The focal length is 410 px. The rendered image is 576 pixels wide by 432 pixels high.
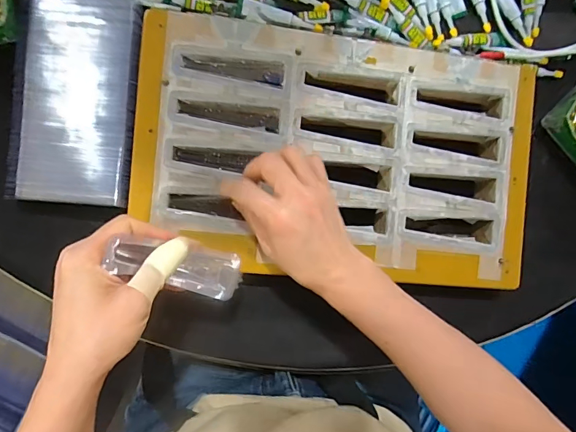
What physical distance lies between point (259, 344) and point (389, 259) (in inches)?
6.23

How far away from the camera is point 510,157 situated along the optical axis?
0.429 meters

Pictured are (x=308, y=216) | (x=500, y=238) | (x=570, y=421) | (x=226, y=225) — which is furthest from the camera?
(x=570, y=421)

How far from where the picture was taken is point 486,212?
0.422m

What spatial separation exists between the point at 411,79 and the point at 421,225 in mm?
151

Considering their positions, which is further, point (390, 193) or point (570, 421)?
point (570, 421)

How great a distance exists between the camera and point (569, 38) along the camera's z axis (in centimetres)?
47.8

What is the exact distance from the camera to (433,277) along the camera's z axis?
40.7 cm

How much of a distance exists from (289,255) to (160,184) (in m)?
0.134

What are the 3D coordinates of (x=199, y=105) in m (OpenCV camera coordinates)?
(-0.081, -0.101, 0.376)

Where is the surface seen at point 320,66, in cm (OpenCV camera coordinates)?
(3.0, -14.1, 39.0)

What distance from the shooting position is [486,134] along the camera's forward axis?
42.5 centimetres

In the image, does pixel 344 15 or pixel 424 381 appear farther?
pixel 344 15

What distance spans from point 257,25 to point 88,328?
29.5cm

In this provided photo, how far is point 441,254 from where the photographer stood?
16.14 inches

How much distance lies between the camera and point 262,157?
328 millimetres

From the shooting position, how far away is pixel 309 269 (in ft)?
1.076

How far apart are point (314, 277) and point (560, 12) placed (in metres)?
0.437

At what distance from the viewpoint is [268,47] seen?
1.249 feet

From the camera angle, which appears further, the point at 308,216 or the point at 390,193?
the point at 390,193

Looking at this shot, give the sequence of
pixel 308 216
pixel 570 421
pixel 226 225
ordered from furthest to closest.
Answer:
pixel 570 421 > pixel 226 225 > pixel 308 216

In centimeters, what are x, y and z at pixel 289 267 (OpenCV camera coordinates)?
(0.1, 4.2, 33.3)

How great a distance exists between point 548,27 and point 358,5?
0.230 m
